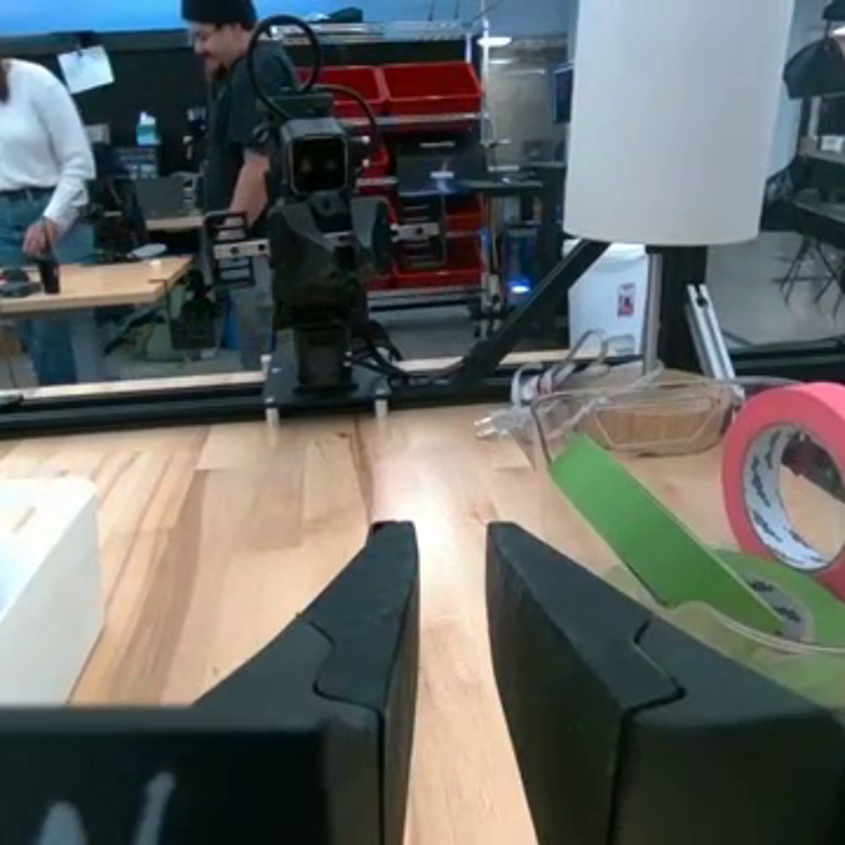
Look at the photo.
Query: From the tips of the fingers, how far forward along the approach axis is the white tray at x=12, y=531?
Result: 0.293 meters
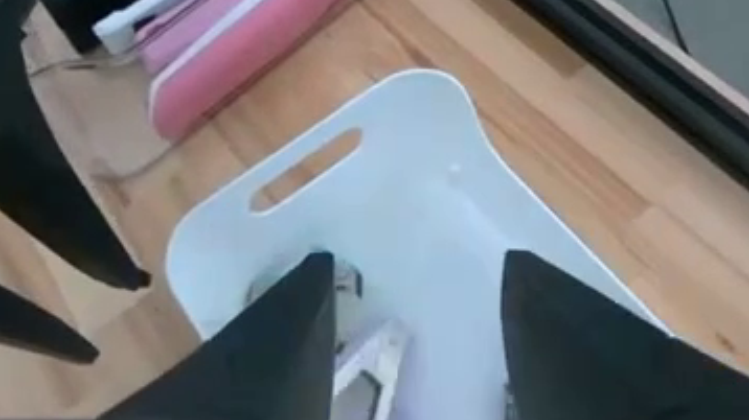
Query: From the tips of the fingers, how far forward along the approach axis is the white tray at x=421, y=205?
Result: 0.214 meters
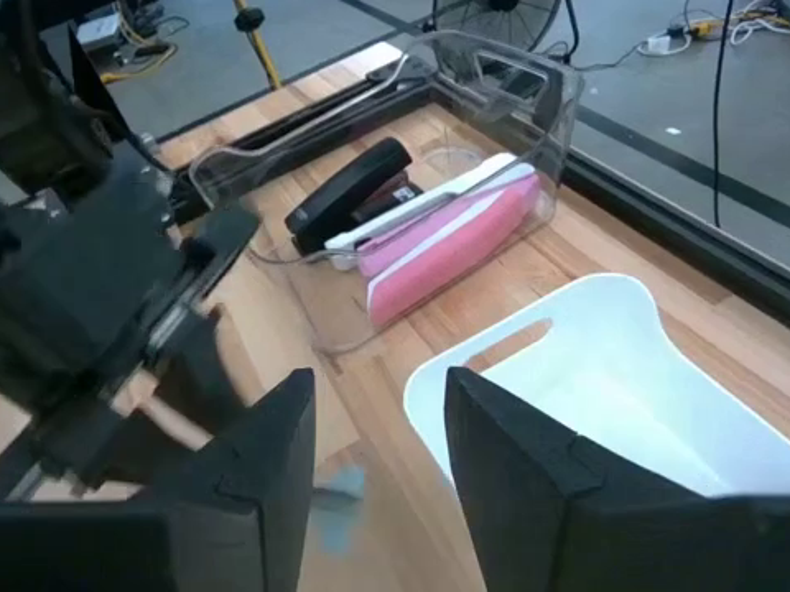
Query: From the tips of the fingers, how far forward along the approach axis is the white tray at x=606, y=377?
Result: 0.185 meters
